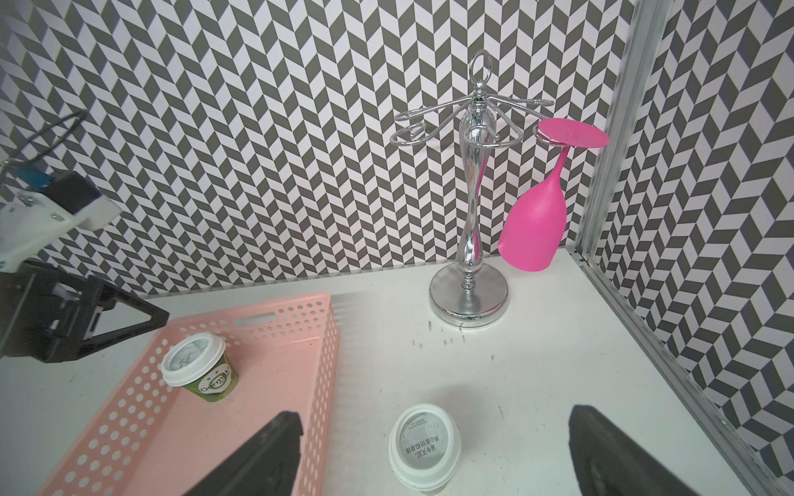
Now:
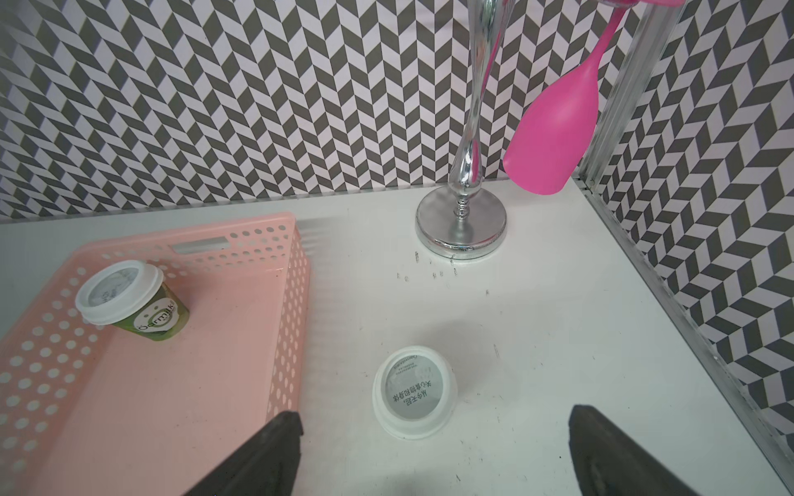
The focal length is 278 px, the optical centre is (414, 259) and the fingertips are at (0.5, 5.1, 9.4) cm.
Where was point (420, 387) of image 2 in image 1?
[429, 441]
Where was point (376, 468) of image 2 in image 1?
out of view
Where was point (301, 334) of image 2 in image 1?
[329, 395]
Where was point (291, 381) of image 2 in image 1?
[320, 438]
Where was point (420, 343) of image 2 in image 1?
[430, 401]
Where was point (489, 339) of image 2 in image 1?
[494, 401]
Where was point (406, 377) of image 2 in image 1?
[417, 432]
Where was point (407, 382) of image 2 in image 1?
[418, 436]
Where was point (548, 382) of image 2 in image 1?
[550, 442]
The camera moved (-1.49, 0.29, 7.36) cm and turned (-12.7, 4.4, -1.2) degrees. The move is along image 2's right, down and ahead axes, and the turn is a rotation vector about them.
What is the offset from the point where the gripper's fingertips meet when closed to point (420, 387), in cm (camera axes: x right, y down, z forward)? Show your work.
Match in image 1: (429, 441)
Lens distortion: small, but non-square pixels can throw off triangulation
Estimated depth ≈ 24.9 cm
Right of the camera ≈ 0.5 cm
Down from the camera ≈ 10.7 cm
From the fingertips = (right, down, depth) - fingertips = (0.5, 10.7, 24.9) - (0.5, 5.1, 9.4) = (0.0, 5.6, 15.5) cm
Between the fingers? no
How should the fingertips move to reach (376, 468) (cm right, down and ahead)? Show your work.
Match in image 1: out of view, so can't triangulate
Estimated depth ≈ 26.0 cm
Right of the camera ≈ -3.6 cm
Down from the camera ≈ 18.3 cm
From the fingertips = (right, down, depth) - fingertips = (-3.6, 18.3, 26.0) - (0.5, 5.1, 9.4) = (-4.1, 13.2, 16.6) cm
Between the fingers? no
